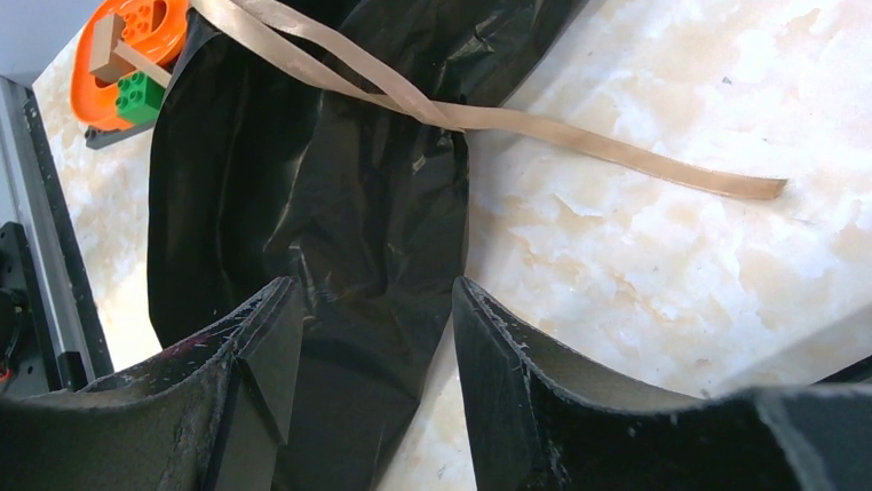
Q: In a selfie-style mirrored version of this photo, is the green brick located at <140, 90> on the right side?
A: Yes.
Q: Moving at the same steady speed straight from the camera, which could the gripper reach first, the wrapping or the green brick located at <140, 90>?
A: The wrapping.
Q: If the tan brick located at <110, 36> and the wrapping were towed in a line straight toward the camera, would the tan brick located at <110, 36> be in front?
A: No.
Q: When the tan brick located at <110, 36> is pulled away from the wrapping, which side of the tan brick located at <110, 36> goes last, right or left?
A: Right.
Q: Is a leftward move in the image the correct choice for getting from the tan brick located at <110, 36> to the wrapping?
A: No.
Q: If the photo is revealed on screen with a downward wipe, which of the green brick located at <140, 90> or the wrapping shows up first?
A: The green brick.
